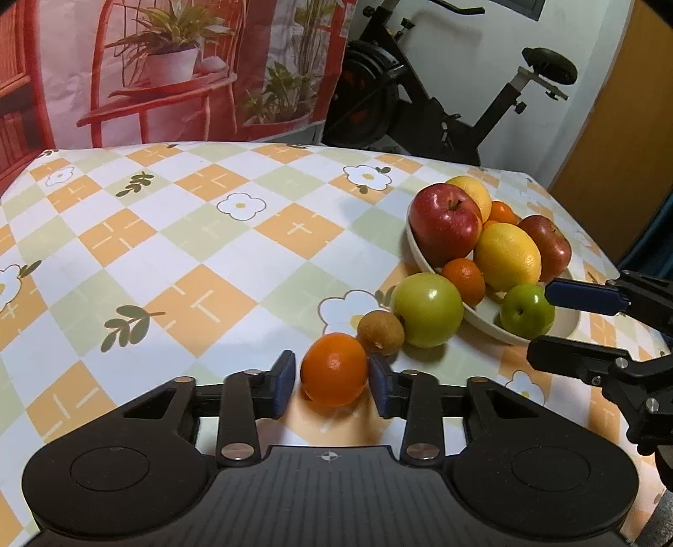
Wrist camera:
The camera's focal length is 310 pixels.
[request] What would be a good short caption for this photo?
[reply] A robot gripper closes around an orange fruit on a checked, flowery tablecloth beside a dish of mixed fruit.
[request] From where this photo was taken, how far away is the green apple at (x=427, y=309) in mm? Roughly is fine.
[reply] 176
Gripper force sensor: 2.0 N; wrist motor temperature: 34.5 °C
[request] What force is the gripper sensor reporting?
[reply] The gripper force sensor reports 2.0 N.
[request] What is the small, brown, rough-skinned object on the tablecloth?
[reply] It looks like a kiwi fruit.
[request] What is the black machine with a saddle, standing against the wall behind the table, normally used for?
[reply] It is normally used for indoor pedalling exercise.
